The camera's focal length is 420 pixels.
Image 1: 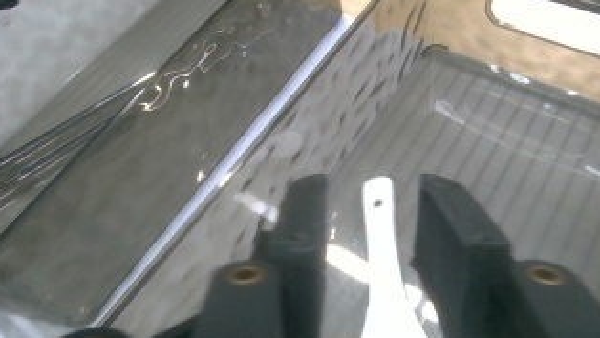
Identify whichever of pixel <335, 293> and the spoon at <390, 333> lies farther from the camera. Pixel <335, 293>.
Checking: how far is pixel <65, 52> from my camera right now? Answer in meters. 0.306 m.
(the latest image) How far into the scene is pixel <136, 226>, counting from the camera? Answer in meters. 0.217 m.
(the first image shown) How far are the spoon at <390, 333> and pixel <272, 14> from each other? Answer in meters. 0.174 m.
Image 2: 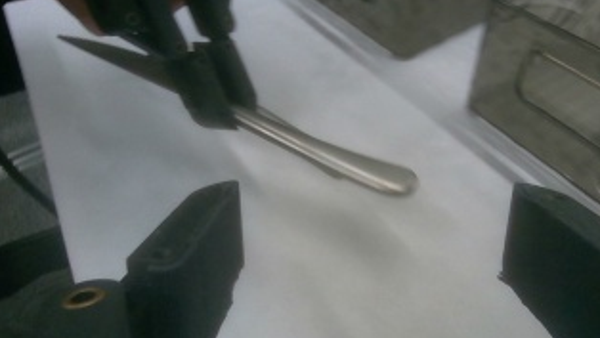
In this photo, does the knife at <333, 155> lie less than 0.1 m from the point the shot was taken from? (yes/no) No.
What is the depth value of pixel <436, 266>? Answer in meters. 0.195 m.
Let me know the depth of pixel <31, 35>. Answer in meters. 0.377 m.
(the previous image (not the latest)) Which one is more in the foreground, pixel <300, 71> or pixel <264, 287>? Pixel <264, 287>.
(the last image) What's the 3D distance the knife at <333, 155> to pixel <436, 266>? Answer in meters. 0.073 m.
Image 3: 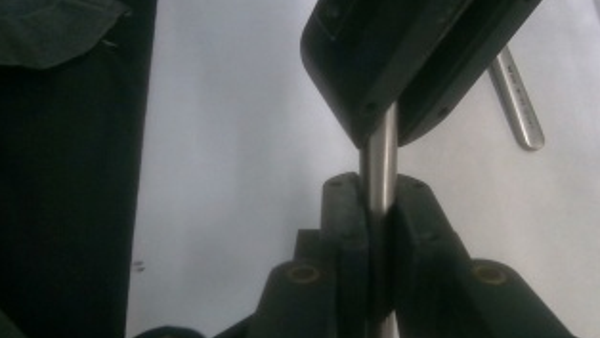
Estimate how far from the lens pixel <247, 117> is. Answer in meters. 0.137 m.
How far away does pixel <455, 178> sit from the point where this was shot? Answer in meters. 0.152 m.
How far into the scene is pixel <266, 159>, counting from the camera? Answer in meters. 0.134 m.
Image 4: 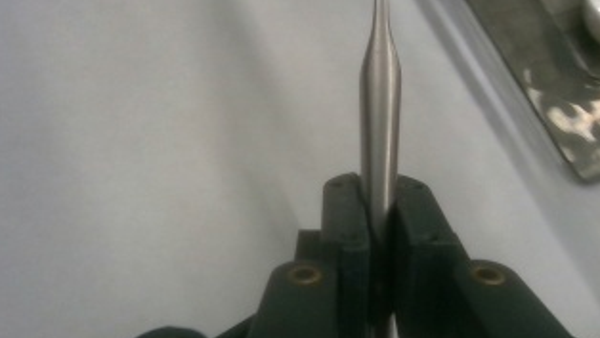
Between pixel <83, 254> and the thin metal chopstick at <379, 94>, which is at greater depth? Pixel <83, 254>.
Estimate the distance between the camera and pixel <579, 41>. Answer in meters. 0.199 m.
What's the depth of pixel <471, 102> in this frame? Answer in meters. 0.174 m.
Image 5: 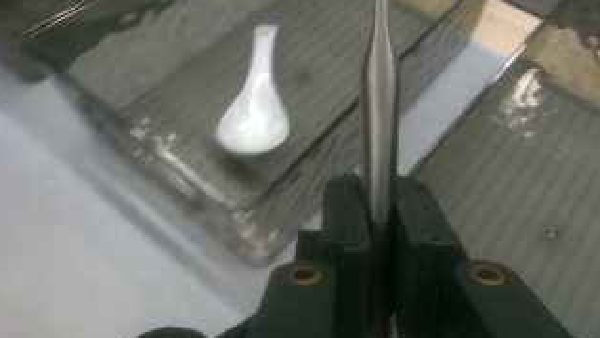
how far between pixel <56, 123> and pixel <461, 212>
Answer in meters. 0.266 m.
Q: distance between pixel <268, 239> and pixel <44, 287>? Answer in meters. 0.124 m.
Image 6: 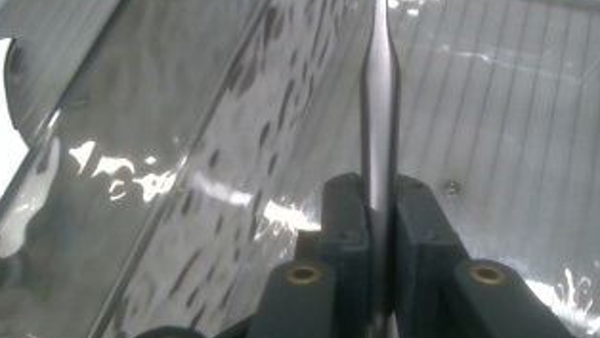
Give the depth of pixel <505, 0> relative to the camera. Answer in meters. 0.208 m.
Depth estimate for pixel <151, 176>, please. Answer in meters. 0.177 m.
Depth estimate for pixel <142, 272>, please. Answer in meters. 0.111 m.
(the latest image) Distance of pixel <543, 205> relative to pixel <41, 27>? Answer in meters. 0.277 m.
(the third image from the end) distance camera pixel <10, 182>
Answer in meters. 0.129 m.
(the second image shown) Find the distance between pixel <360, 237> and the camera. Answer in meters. 0.210 m.
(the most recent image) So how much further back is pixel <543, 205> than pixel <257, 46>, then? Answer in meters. 0.030 m.
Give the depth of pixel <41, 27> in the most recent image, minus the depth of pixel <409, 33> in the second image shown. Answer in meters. -0.042 m.
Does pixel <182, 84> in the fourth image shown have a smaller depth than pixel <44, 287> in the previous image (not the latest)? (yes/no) Yes.
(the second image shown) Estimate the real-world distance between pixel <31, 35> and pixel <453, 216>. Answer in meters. 0.377 m.
